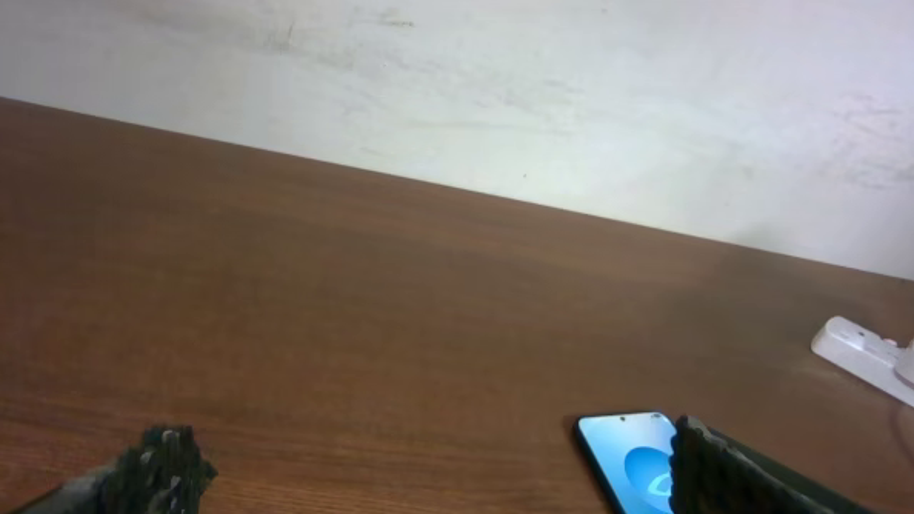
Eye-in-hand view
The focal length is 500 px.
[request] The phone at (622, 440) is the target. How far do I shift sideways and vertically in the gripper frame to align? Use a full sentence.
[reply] In the tool frame, pointing the fingers straight at the phone at (622, 440) calls for a shift of 11.8 centimeters right and 16.6 centimeters down.
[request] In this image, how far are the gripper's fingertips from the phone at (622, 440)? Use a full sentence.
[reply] The gap between the jaw tips and the phone at (622, 440) is about 26.7 centimeters.
